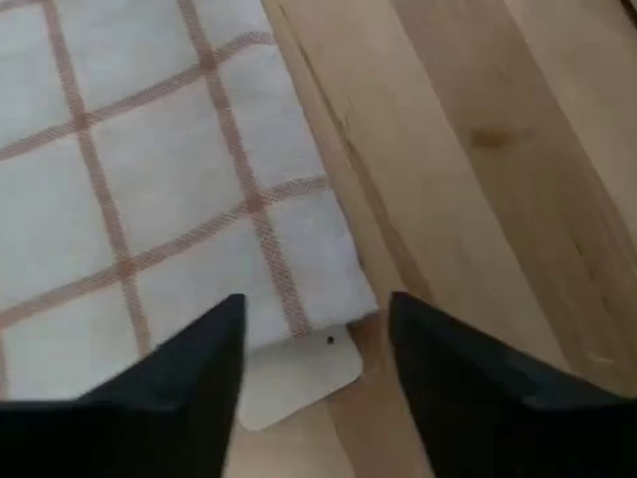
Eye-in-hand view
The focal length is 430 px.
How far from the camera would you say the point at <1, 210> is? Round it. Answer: 16 centimeters
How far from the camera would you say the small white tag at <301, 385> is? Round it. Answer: 16 centimeters
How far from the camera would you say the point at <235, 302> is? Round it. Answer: 10 centimeters
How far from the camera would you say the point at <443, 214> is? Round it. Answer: 17 centimeters
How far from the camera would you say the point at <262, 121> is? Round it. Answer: 17 centimeters
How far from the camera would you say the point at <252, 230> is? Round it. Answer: 16 centimeters
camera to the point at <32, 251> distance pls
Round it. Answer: 16 centimeters
